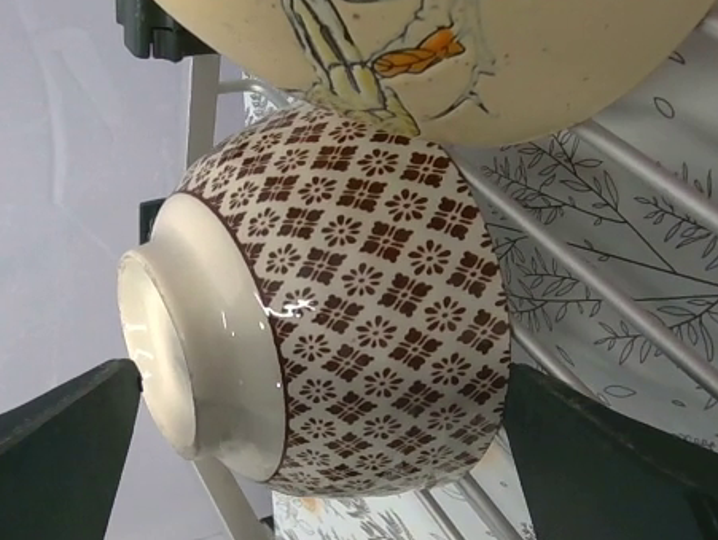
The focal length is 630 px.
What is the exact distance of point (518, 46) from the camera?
3.49 inches

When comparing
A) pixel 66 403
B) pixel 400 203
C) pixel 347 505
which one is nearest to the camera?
pixel 66 403

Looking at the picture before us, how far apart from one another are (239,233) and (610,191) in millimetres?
93

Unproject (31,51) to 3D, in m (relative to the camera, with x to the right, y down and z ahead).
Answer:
(-0.147, -0.098, 0.276)

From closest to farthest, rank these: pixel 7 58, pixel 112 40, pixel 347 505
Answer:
pixel 7 58, pixel 112 40, pixel 347 505

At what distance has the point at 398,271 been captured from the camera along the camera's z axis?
0.129 metres

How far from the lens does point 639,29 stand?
89mm

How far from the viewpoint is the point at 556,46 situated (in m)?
0.089

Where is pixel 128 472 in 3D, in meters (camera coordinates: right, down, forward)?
(-0.148, 0.130, 0.386)

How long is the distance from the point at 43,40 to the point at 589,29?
0.267 meters

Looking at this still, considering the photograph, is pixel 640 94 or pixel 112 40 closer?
pixel 640 94

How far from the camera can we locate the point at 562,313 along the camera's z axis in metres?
0.180

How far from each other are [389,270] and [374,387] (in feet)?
0.081

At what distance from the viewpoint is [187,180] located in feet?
0.505

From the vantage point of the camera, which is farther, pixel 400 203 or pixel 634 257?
pixel 634 257

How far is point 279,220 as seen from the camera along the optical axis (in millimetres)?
131

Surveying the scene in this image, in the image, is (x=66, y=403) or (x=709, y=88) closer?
(x=66, y=403)

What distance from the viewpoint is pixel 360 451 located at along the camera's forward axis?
0.136m

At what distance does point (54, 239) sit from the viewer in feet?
1.019

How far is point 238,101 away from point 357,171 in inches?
7.84

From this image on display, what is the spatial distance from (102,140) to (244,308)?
219 millimetres

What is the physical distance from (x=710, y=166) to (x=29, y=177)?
282 mm

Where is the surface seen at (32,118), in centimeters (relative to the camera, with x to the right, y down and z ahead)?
(-15.2, -7.1, 28.5)
